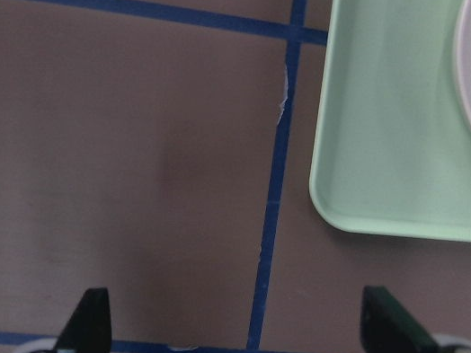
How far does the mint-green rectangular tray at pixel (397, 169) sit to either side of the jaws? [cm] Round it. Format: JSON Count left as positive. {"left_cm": -12}
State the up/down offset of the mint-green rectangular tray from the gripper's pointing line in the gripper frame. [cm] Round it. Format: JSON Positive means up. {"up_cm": 3}
